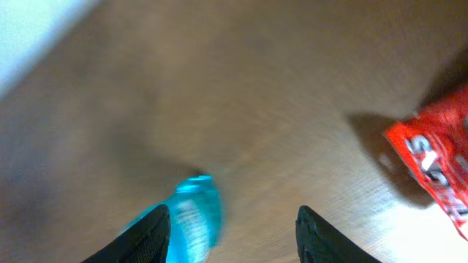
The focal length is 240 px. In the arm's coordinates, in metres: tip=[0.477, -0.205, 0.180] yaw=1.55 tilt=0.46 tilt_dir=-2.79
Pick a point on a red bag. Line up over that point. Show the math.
Red bag: pixel (428, 138)
Spot straight below the gripper: (260, 160)
Gap right in the image: about 0.160 m
Gap up in the image: about 0.027 m
Image right, in the arm's axes = (cos(yaw), sin(yaw)) = (cos(1.55), sin(1.55)) = (0.021, 1.000)
Image up, in the arm's axes = (-sin(yaw), cos(yaw)) = (-1.000, 0.021)
Move = gap right * image right + gap up * image up = 0.160 * (0.021, 1.000) + 0.027 * (-1.000, 0.021) = (-0.024, 0.161) m
New position = tip + move = (0.477, -0.205) + (-0.024, 0.161) = (0.453, -0.044) m
Distance to move = sqrt((-0.024)^2 + 0.161^2) = 0.163 m
Already lined up (within 0.02 m)? 0.163 >= 0.02, so no
